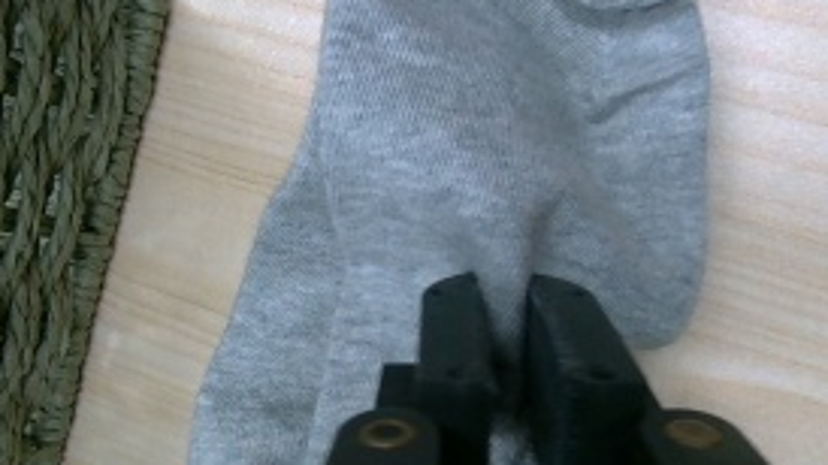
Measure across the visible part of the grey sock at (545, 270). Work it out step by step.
True size ≈ 8.2 cm
Opposite edges: (283, 190), (688, 314)
Size in pixels = √((688 − 283)² + (314 − 190)²) = 424 px
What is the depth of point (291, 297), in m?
0.134
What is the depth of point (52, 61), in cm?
12.4
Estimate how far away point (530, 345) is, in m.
0.096
